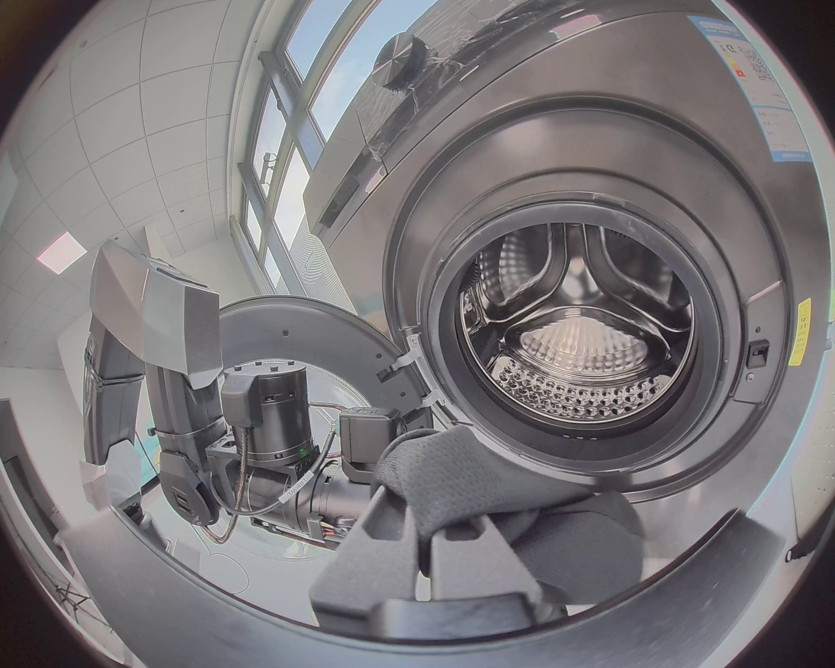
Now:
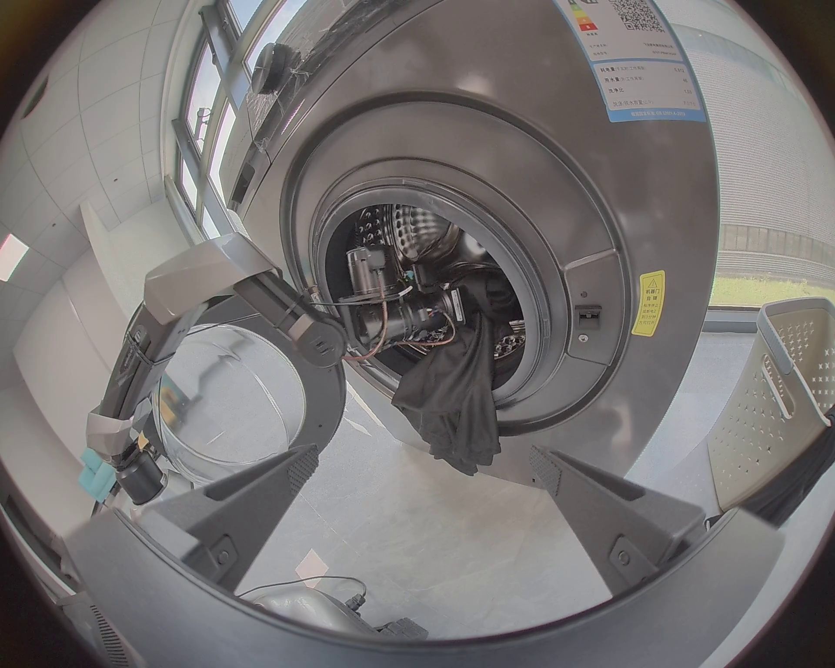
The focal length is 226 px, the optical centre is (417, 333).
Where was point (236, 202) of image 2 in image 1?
[324, 225]
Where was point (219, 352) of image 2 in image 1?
hidden
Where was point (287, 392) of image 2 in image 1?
hidden
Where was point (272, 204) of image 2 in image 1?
[377, 226]
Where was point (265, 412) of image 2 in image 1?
hidden
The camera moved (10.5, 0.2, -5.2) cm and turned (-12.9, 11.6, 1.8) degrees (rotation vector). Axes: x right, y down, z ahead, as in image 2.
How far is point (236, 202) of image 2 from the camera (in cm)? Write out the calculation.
Same point in image 1: (324, 225)
Lens distortion: too large to triangulate
Depth by eye ≈ 29.6 cm
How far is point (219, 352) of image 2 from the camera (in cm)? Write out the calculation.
Same point in image 1: hidden, so can't triangulate
Depth by eye ≈ 30.4 cm
